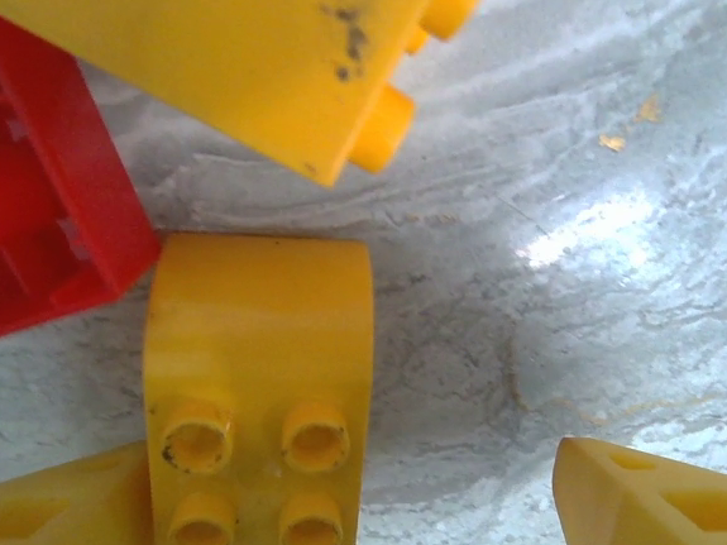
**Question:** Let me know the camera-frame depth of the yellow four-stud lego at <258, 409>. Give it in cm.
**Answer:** 7.0 centimetres

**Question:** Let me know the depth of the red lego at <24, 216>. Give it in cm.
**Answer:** 5.8 centimetres

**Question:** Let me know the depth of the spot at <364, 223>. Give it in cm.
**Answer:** 8.3 centimetres

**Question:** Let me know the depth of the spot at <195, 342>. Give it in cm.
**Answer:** 6.7 centimetres

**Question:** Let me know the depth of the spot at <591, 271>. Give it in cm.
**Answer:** 9.1 centimetres

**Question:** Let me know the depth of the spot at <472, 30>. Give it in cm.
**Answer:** 7.6 centimetres

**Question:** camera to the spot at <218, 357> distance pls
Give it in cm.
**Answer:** 6.8 centimetres

